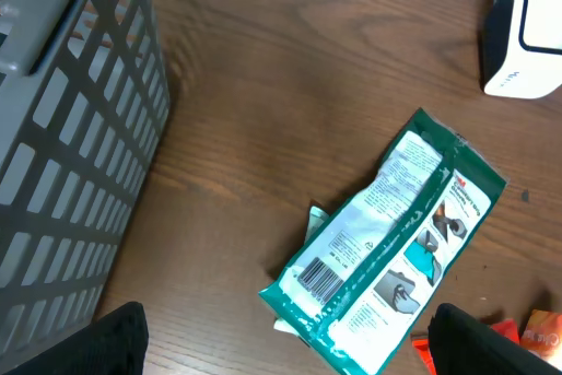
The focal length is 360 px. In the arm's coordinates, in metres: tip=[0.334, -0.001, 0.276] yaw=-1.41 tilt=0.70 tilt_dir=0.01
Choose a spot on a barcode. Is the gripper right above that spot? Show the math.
Barcode: at (318, 278)
Spot straight below the gripper: (249, 291)
Gap right in the picture ≈ 0.063 m
Gap up in the picture ≈ 0.014 m
Picture right, in the arm's axes = (cos(yaw), sin(yaw)) = (cos(-1.41), sin(-1.41)) = (0.160, -0.987)
Picture up, in the arm's axes = (-sin(yaw), cos(yaw)) = (0.987, 0.160)
Move = gap right × picture right + gap up × picture up = 0.063 × (0.160, -0.987) + 0.014 × (0.987, 0.160) = (0.024, -0.060) m
Target = tip + move = (0.334, -0.001) + (0.024, -0.060) = (0.358, -0.061) m
Length of the move = √(0.024² + (-0.060)²) = 0.065 m
Lined up (within 0.02 m)? 0.065 ≥ 0.02, so no
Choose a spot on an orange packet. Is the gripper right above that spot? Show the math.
Orange packet: at (557, 334)
Spot straight below the gripper: (249, 291)
Gap right in the picture ≈ 0.304 m
Gap up in the picture ≈ -0.039 m
Picture right, in the arm's axes = (cos(yaw), sin(yaw)) = (cos(-1.41), sin(-1.41)) = (0.160, -0.987)
Picture up, in the arm's axes = (-sin(yaw), cos(yaw)) = (0.987, 0.160)
Move = gap right × picture right + gap up × picture up = 0.304 × (0.160, -0.987) + (-0.039) × (0.987, 0.160) = (0.010, -0.306) m
Target = tip + move = (0.334, -0.001) + (0.010, -0.306) = (0.344, -0.307) m
Length of the move = √(0.010² + (-0.306)²) = 0.306 m
Lined up (within 0.02 m)? 0.306 ≥ 0.02, so no
